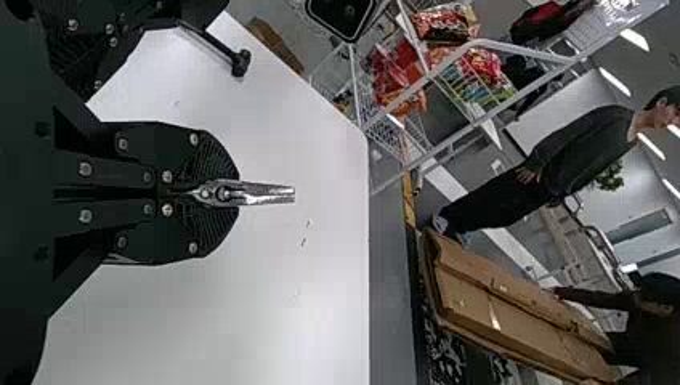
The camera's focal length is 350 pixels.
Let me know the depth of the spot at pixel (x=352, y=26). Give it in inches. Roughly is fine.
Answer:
About 10 inches from the camera.
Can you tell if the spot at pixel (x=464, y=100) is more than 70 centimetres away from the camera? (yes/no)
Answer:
Yes.
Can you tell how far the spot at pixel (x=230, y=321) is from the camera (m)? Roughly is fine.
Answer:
The spot at pixel (x=230, y=321) sits about 0.37 metres away.
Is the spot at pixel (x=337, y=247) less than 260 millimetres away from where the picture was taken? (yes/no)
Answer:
No.
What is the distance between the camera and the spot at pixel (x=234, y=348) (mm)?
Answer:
Somewhere near 358 millimetres.
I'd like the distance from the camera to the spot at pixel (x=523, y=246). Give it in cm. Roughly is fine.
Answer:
About 446 centimetres.
